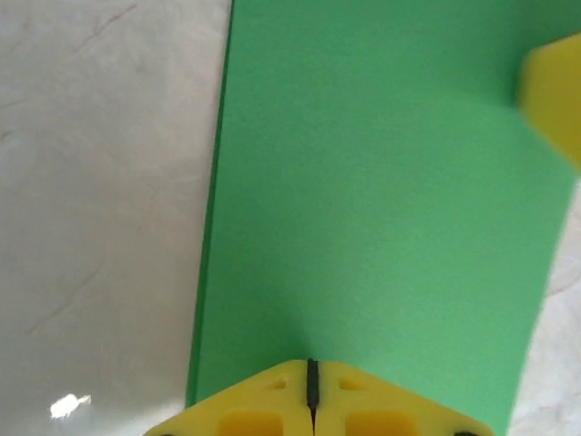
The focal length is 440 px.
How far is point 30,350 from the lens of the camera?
0.080 m

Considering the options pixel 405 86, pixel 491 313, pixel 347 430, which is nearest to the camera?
pixel 347 430

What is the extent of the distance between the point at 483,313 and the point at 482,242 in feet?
0.073

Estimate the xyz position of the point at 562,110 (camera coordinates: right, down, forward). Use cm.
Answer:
(5.3, -2.1, 8.3)

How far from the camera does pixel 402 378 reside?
0.368 feet

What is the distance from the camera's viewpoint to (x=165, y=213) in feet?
0.270

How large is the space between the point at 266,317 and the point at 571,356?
0.441 ft

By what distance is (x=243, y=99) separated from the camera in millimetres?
80

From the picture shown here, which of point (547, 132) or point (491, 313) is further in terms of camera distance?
point (491, 313)

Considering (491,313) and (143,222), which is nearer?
(143,222)

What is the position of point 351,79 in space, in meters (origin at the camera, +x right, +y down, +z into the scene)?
(0.012, -0.027, 0.086)

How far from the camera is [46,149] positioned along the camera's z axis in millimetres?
72

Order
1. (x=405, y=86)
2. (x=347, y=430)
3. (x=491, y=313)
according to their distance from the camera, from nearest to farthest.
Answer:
(x=347, y=430) < (x=405, y=86) < (x=491, y=313)

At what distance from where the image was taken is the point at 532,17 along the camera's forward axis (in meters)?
0.099

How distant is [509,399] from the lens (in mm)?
141

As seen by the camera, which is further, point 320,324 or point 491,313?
point 491,313

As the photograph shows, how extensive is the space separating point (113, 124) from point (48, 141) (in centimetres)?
1.0

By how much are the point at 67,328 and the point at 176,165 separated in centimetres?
3.6

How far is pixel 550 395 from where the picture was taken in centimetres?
16.2

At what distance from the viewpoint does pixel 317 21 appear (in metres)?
0.081

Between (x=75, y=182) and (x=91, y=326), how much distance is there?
27 mm

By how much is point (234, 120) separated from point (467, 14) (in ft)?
0.183

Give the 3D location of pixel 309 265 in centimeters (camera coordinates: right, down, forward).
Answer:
(0.4, 1.0, 9.3)
